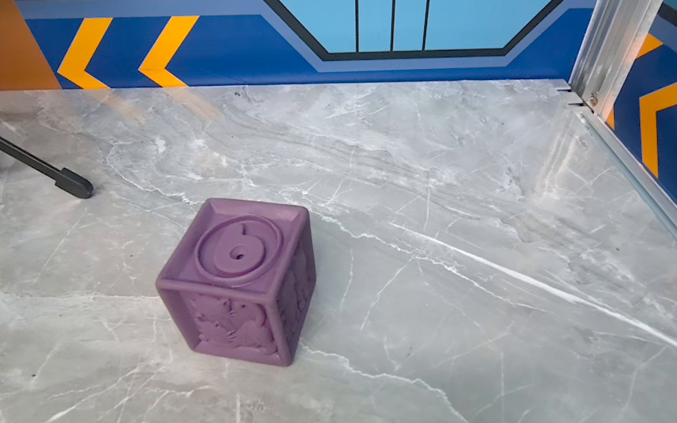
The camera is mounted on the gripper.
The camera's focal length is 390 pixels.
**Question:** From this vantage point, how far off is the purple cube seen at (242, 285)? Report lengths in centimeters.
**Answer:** 17.2

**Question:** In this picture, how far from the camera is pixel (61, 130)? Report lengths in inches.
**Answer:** 14.5

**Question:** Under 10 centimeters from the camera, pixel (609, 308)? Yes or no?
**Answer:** no

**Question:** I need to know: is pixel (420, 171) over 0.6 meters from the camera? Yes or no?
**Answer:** no

